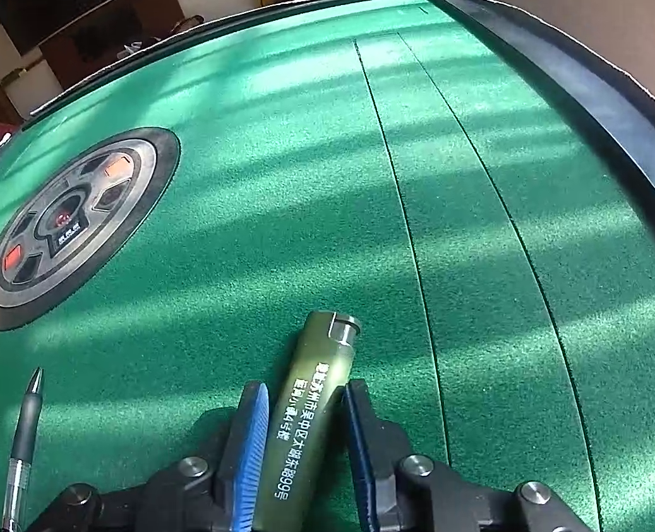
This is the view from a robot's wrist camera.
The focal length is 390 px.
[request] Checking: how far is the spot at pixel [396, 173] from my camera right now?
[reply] 20.1 cm
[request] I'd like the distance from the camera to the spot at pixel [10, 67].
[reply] 187.4 cm
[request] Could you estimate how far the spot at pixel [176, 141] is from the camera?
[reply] 29.2 cm
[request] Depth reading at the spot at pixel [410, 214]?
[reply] 18.0 cm
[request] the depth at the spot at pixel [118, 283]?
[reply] 19.8 cm
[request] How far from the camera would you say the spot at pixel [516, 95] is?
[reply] 23.5 cm
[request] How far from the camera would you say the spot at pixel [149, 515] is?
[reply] 5.8 cm
